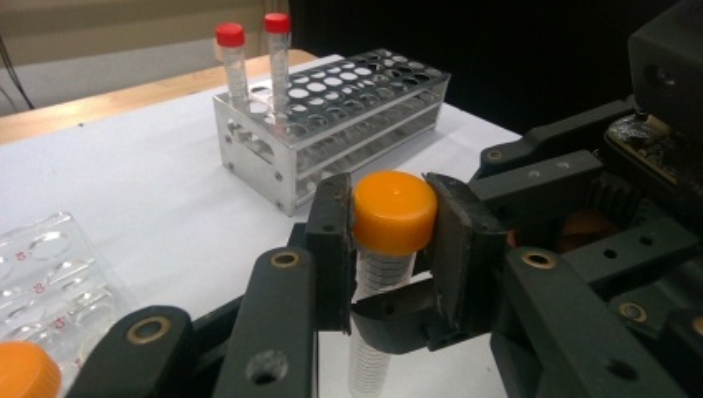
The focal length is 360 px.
distance camera the orange cap at (395, 213)
Use cm.
=> 9 cm
Is the point at (305, 125) farther from the camera than the point at (96, 155), or is it the other way around?
=> The point at (96, 155)
Can you tell how far the point at (647, 72) is from the camera? Use cm.
=> 10 cm
Based on this photo, what's the distance between the point at (647, 72) and the orange cap at (395, 213)? Use cm.
=> 8 cm
How far off is the point at (642, 101) from whoever took this picture? Use cm.
=> 11 cm
Compare the point at (224, 148) with the point at (297, 22): which one is closer to the camera?
=> The point at (224, 148)
Taking depth into account, what's the distance between the point at (642, 101) and the point at (96, 155)? Use cm.
=> 41 cm
camera to the point at (518, 274) distance pls
Use cm.
=> 7 cm
